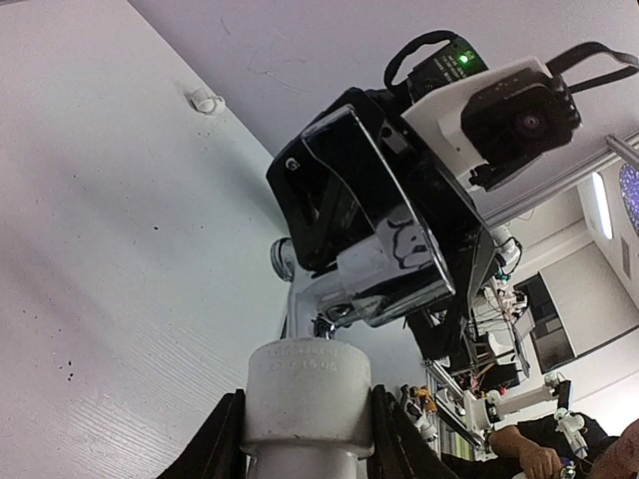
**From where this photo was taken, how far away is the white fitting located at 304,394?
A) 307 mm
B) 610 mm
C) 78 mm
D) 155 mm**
C

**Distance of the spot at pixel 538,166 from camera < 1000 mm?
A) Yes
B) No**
A

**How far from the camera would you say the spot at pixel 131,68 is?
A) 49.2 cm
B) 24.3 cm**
A

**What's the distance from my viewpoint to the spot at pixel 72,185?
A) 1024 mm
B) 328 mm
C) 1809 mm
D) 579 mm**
B

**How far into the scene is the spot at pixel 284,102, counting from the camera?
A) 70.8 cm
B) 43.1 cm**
A

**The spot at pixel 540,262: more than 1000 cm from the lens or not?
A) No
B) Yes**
A

